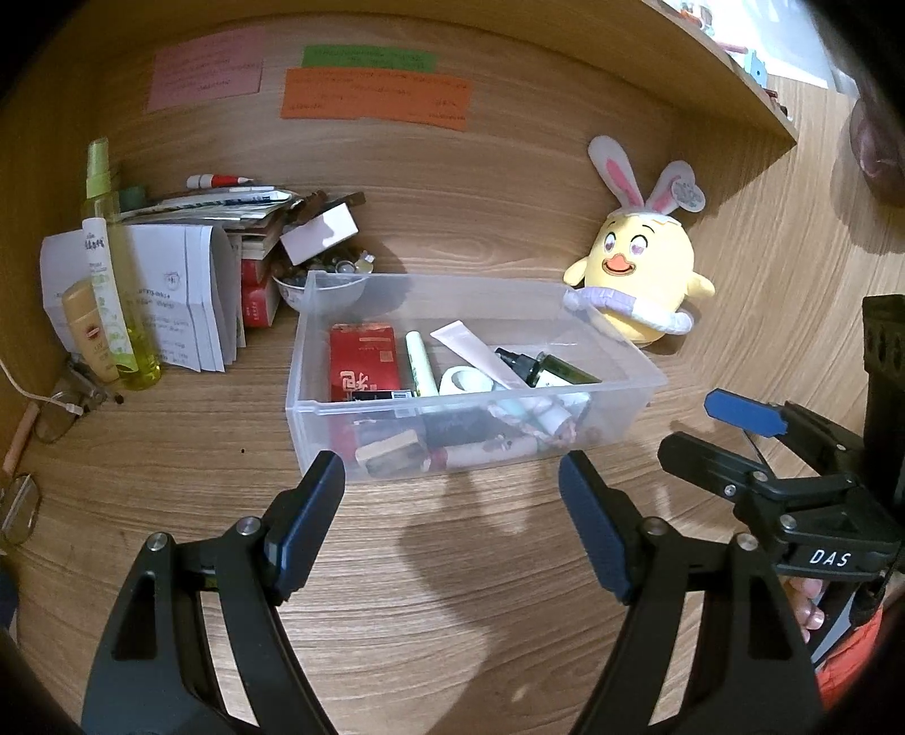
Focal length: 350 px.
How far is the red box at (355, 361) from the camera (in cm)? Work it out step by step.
Actual size ≈ 5.4 cm
Opposite edges: (330, 363), (397, 360)
Size in pixels = √((397 − 330)² + (363 − 360)²) = 67 px
Depth = focal length × actual size ÷ size in pixels = 350 × 5.4 ÷ 67 = 28.2 cm
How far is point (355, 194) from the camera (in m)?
0.312
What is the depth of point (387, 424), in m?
0.173
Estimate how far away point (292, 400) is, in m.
0.151
